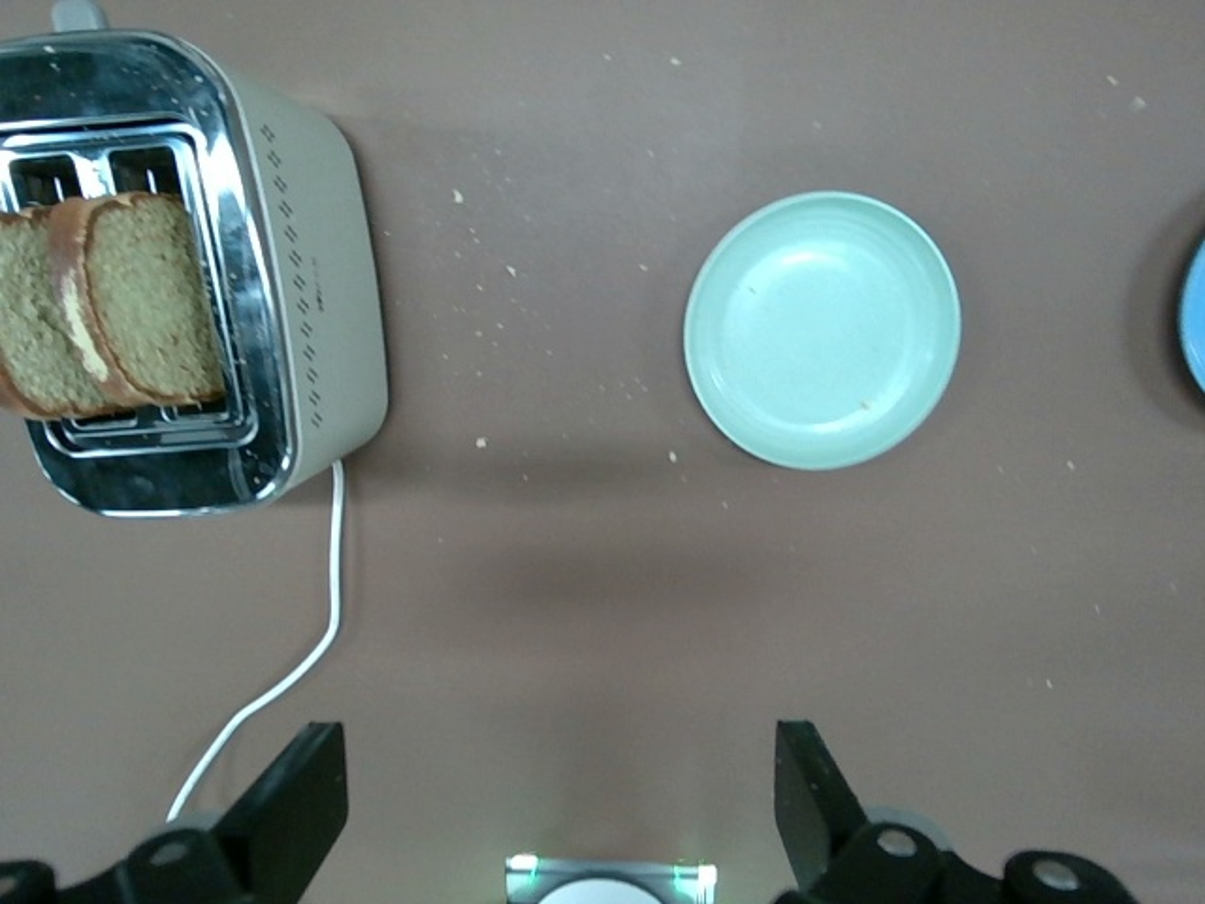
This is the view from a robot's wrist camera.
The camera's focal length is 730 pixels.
The breadth of the blue plate at x=821, y=311 is about 19.7 cm.
The depth of the blue plate at x=821, y=311 is 54.1 cm.
